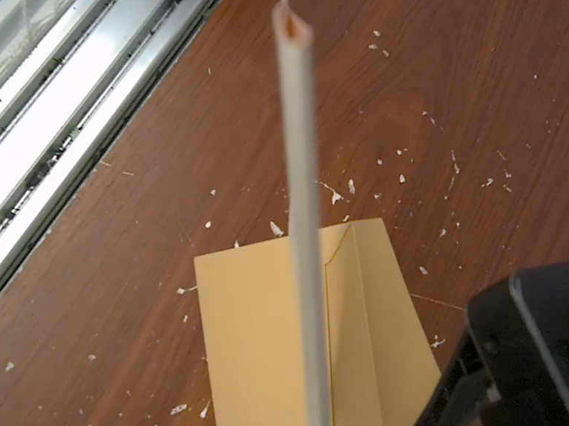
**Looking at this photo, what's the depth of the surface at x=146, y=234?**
30.5 cm

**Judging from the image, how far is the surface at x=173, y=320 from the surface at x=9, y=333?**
8.8 cm

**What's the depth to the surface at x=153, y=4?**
33.5 cm

